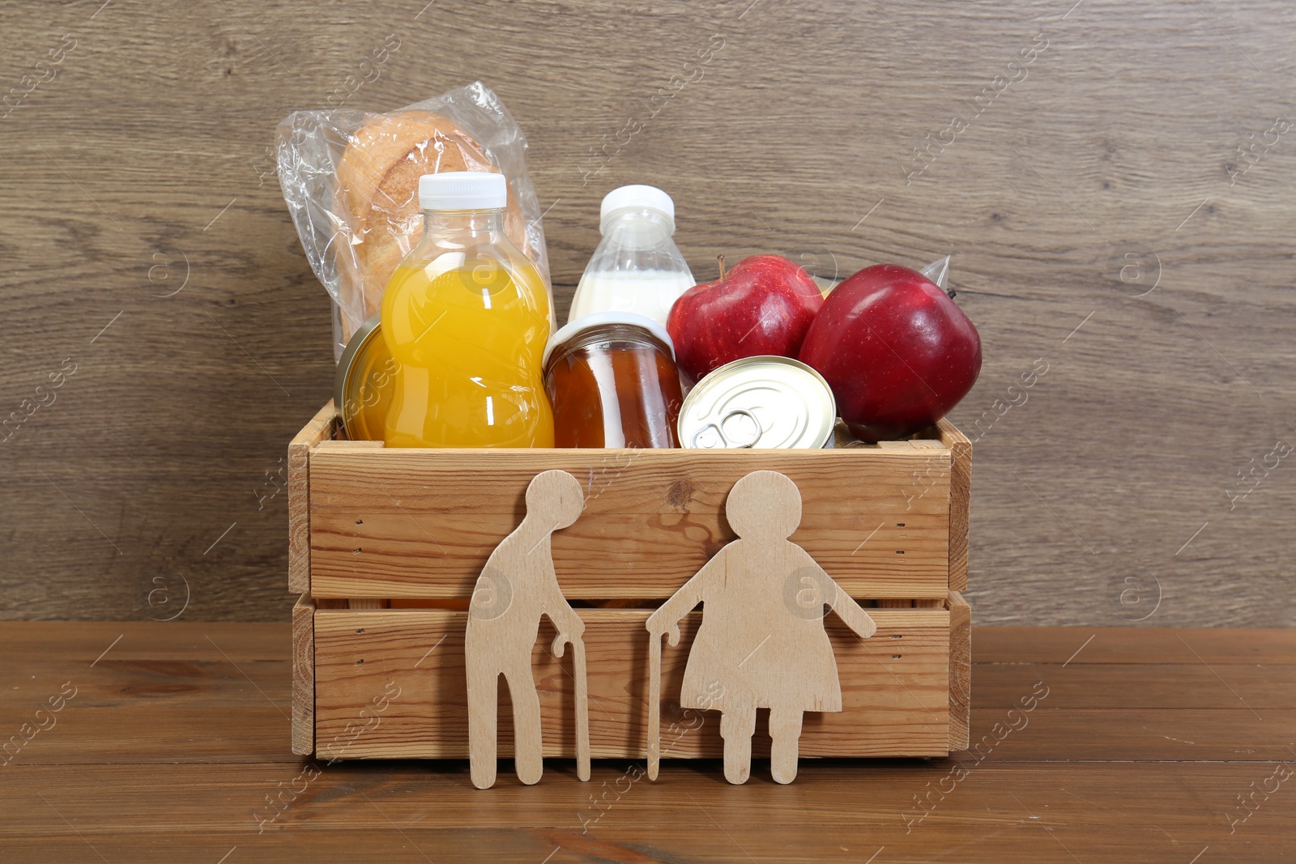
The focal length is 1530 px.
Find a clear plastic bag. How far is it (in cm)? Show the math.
Location: (382, 188)
Endpoints: (297, 232), (520, 131)
Apparent span = √((520 − 297)² + (232 − 131)²) = 245 px
Real span ≈ 12.9 cm
Depth = focal length × real span / apparent span = 1530 × 12.9 / 245 = 80.6 cm
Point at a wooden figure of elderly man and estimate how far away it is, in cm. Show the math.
Location: (518, 630)
Endpoints: (490, 785), (544, 472)
Apparent span = √((544 − 490)² + (785 − 472)²) = 318 px
Real span ≈ 13.8 cm
Depth = focal length × real span / apparent span = 1530 × 13.8 / 318 = 66.4 cm
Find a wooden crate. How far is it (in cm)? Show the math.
Location: (621, 553)
Endpoints: (295, 589), (963, 585)
Apparent span = √((963 − 295)² + (589 − 585)²) = 668 px
Real span ≈ 29.5 cm
Depth = focal length × real span / apparent span = 1530 × 29.5 / 668 = 67.6 cm
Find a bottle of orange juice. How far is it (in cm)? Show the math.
Location: (466, 326)
Endpoints: (460, 171), (471, 446)
Apparent span = √((471 − 460)² + (446 − 171)²) = 275 px
Real span ≈ 12.5 cm
Depth = focal length × real span / apparent span = 1530 × 12.5 / 275 = 69.5 cm
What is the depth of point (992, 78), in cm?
87.8
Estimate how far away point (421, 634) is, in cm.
67.7
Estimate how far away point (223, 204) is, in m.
0.878
